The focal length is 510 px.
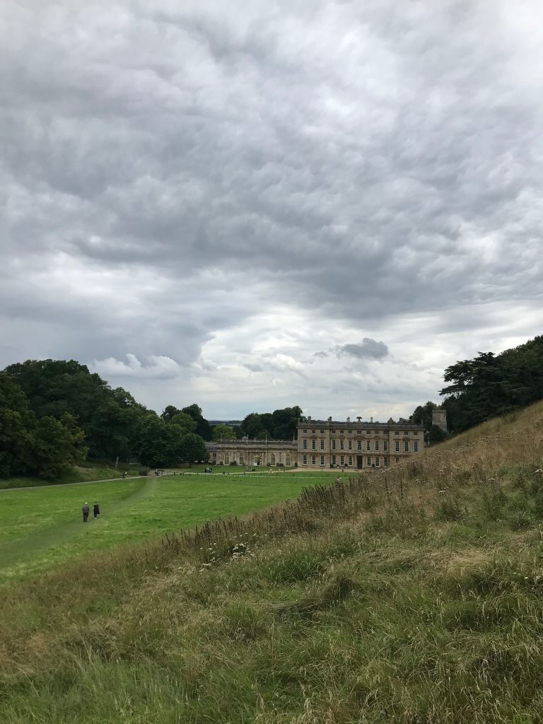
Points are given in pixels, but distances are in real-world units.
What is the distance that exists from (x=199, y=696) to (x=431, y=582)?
9.48 ft

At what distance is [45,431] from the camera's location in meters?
59.4

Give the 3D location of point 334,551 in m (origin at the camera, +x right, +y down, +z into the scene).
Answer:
(1.04, 3.12, 8.41)

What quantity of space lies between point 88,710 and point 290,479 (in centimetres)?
5721

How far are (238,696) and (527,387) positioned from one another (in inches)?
1601

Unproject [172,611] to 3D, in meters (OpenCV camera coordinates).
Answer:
(-1.40, 3.55, 7.23)

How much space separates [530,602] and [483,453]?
9.18 m

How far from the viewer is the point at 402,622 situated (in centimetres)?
538

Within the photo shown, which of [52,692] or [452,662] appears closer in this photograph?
[452,662]

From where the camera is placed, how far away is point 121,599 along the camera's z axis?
8695mm

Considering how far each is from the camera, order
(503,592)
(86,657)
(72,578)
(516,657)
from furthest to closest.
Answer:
(72,578) → (86,657) → (503,592) → (516,657)

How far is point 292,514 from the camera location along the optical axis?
12742 millimetres

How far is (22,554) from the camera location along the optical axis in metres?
17.3

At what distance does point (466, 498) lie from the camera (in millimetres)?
9672

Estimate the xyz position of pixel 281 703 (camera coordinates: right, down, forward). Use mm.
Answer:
(94, 3149, 4695)

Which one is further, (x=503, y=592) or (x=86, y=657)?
(x=86, y=657)

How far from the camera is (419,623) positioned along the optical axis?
527 cm

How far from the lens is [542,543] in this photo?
630 centimetres

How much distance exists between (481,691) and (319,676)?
1.51 m

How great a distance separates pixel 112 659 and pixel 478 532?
17.4 feet

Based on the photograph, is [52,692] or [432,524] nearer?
[52,692]

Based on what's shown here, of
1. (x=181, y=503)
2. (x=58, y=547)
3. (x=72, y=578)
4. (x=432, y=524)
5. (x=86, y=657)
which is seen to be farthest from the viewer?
(x=181, y=503)

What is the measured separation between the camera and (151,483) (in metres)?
54.6
